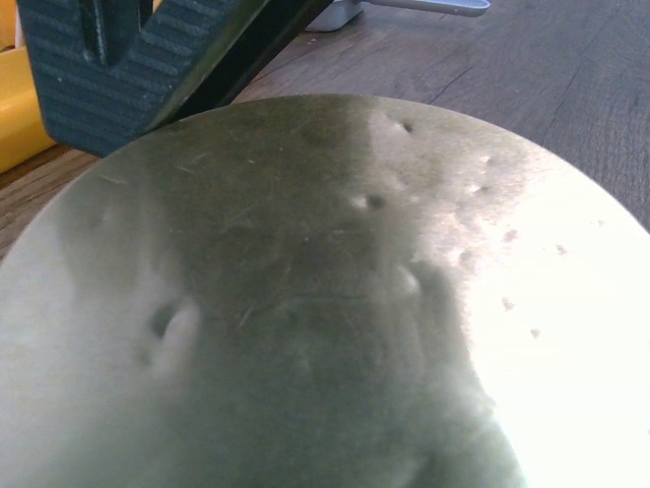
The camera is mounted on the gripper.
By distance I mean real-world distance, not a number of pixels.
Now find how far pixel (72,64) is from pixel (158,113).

0.6 inches

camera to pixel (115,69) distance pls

2.6 inches

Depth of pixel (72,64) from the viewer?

2.6 inches

